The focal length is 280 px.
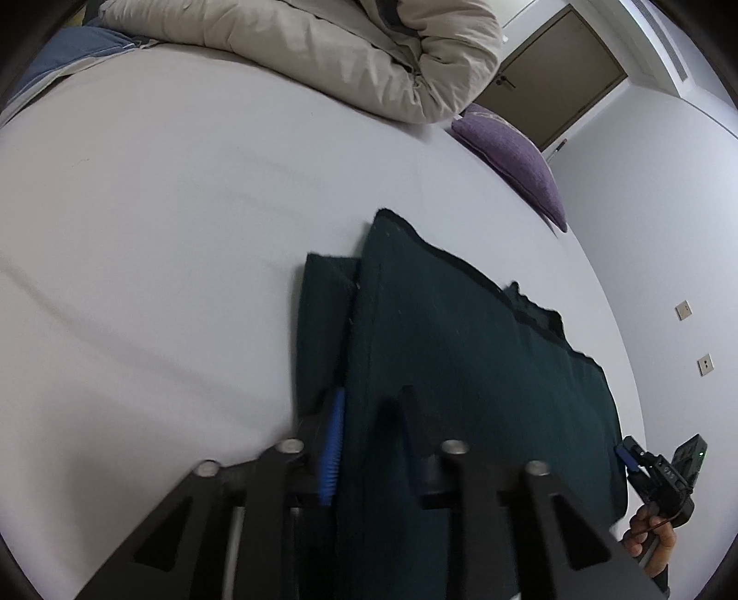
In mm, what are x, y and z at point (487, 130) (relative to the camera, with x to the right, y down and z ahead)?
(288, -467, 539)

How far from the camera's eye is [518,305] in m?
0.272

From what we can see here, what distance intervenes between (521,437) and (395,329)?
0.124m

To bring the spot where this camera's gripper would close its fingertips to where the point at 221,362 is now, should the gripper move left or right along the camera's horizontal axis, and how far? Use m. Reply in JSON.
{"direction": "left", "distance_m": 0.064}

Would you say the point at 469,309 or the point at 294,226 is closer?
the point at 294,226

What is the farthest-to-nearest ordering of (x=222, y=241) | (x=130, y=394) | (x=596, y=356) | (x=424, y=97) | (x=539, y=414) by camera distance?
(x=596, y=356), (x=424, y=97), (x=539, y=414), (x=222, y=241), (x=130, y=394)

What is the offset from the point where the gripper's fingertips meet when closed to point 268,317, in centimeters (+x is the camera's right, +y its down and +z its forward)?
(-4.9, -3.6, 0.1)

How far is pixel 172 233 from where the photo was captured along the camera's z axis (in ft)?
0.395

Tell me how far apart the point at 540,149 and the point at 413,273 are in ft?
9.012

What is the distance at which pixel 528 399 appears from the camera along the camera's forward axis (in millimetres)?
197

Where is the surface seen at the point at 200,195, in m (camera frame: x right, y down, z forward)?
(-0.105, -0.077, 0.140)

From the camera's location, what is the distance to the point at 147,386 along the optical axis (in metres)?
0.087

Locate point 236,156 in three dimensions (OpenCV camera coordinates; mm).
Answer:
(-101, -124, 170)

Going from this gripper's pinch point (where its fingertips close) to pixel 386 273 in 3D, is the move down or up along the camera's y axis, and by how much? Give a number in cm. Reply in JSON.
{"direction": "up", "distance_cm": 6.4}

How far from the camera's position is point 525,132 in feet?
5.922

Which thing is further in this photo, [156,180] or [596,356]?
[596,356]

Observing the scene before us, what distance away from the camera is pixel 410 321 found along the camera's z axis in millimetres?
163

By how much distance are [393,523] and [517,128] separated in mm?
2756

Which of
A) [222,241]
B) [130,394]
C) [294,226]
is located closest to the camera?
[130,394]

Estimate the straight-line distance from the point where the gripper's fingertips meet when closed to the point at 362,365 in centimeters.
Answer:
1.4

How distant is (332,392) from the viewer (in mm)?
115

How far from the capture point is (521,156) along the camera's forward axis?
0.546 metres

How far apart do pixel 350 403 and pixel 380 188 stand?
0.203 m

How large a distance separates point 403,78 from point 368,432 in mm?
441

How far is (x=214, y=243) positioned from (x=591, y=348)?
1.825 ft

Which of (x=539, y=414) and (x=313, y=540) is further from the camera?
(x=539, y=414)

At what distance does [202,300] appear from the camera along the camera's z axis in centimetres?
11.6
